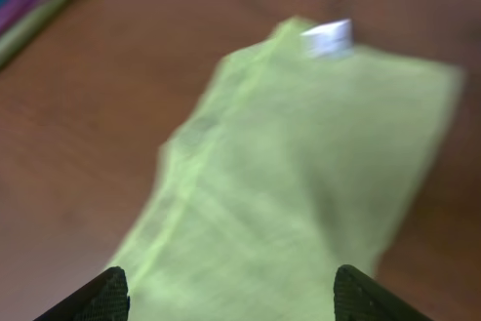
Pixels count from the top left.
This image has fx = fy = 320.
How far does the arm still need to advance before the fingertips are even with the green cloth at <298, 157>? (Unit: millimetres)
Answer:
137 mm.
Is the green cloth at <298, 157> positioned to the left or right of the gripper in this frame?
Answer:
Right.
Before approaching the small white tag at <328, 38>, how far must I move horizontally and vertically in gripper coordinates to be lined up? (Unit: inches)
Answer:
3.0 in to the right and 2.6 in up.
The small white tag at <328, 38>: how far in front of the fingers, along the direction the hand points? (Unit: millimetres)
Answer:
190 mm.
